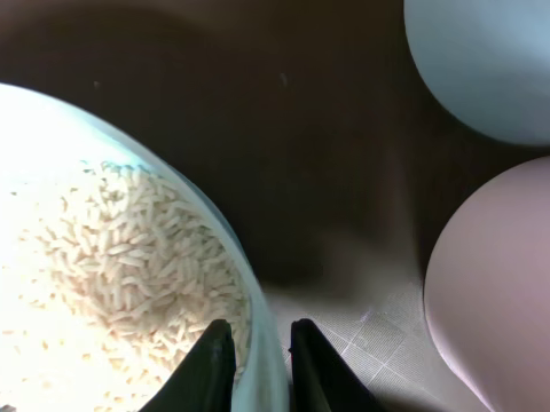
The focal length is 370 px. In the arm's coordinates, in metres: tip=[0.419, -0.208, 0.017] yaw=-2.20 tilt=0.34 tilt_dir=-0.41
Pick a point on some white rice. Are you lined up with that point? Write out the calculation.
White rice: pixel (119, 275)
Going straight down, the gripper lands at: (263, 307)
Gap right in the picture ≈ -0.037 m
Gap up in the picture ≈ 0.015 m
Picture right, in the arm's axes = (cos(yaw), sin(yaw)) = (cos(-2.20), sin(-2.20)) = (-0.589, -0.808)
Picture up, in the arm's axes = (-sin(yaw), cos(yaw)) = (0.808, -0.589)
Move = gap right × picture right + gap up × picture up = -0.037 × (-0.589, -0.808) + 0.015 × (0.808, -0.589) = (0.034, 0.021) m
Goal = tip + move = (0.419, -0.208) + (0.034, 0.021) = (0.453, -0.187) m
Distance to move = √(0.034² + 0.021²) = 0.040 m
Lined up (within 0.02 m)? 0.040 ≥ 0.02, so no
